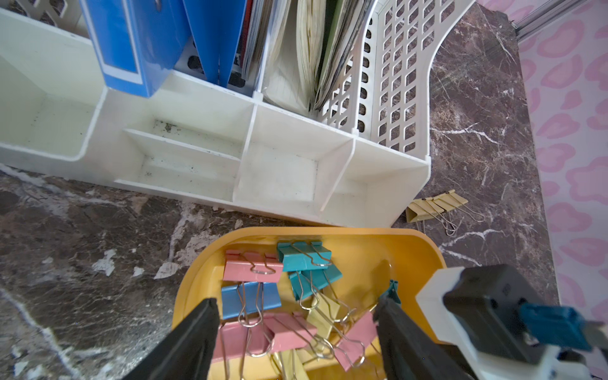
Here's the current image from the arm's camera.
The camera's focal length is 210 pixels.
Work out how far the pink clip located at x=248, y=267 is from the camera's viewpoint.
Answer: Somewhere near 18.4 centimeters.
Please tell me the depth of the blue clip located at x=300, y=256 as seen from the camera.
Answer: Around 20.5 centimeters.
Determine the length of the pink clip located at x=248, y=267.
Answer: It's about 5.0 centimeters long.
